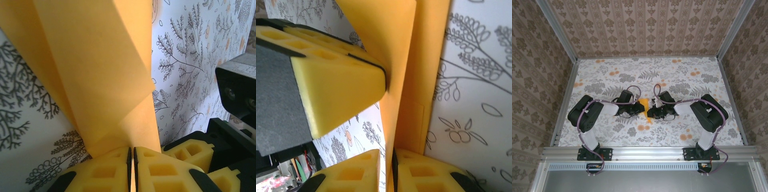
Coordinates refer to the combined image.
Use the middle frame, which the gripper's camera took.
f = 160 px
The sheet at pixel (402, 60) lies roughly 2.3 inches from the fingertips.
